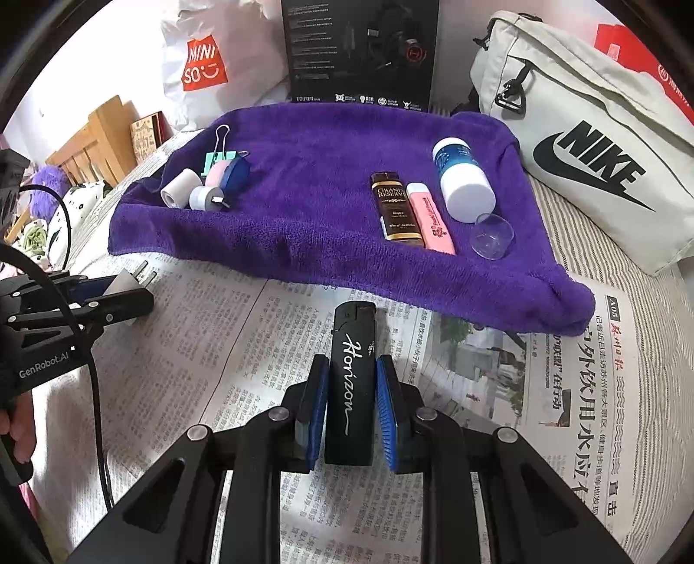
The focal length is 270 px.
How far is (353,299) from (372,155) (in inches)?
6.16

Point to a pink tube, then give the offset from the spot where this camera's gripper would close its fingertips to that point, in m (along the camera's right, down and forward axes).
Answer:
(430, 221), offset (0.047, -0.083, 0.029)

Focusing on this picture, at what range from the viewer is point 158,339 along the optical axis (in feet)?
0.442

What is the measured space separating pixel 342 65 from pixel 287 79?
0.099 metres

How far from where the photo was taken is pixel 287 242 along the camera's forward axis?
0.132 meters

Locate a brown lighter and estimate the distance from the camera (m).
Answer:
[396, 206], 0.169 m

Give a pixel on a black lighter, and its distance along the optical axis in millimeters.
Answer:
[352, 382], 112 millimeters

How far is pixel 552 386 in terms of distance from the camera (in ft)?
0.370

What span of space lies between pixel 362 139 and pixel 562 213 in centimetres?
22.0

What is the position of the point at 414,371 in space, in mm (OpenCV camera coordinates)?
(30, 38, 126)

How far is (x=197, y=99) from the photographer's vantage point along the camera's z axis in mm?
268

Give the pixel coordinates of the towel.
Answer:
[304, 226]

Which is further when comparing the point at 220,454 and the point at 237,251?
the point at 237,251

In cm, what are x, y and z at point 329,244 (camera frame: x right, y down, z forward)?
(-1.1, -2.4, 12.6)

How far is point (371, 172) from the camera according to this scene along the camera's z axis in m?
0.209

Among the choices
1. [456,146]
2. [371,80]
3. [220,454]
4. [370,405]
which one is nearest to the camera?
[220,454]

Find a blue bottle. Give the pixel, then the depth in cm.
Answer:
[462,185], 15.0 cm

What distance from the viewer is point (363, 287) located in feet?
0.473

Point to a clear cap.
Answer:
[492, 237]

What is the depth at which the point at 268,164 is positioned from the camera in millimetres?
225

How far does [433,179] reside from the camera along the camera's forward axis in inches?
7.98

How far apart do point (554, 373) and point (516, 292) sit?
6.1cm

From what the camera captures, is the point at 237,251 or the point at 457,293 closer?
the point at 457,293
